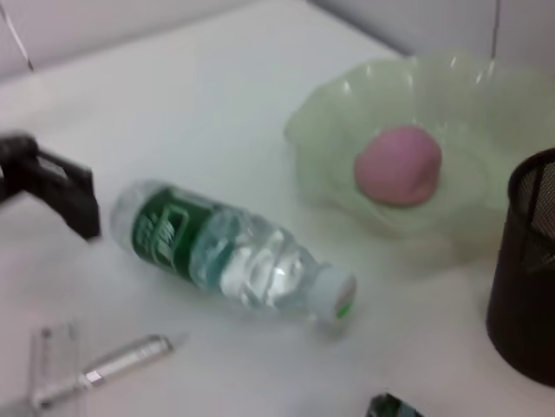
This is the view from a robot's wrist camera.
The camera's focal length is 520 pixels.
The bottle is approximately 2.2 in in width.
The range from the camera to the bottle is 12.6 in.
